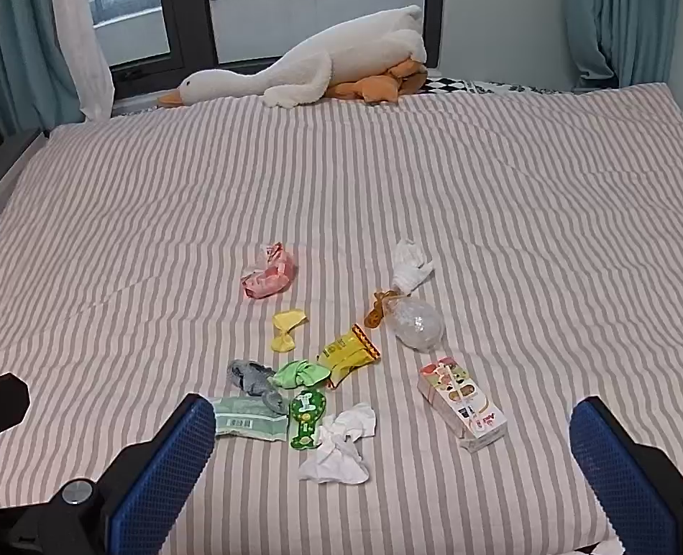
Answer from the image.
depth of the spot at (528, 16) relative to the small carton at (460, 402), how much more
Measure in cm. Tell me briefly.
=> by 62.7 cm
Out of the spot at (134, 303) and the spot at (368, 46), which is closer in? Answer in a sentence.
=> The nearer one is the spot at (134, 303).
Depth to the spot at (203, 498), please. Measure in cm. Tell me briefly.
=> About 45.2 cm.
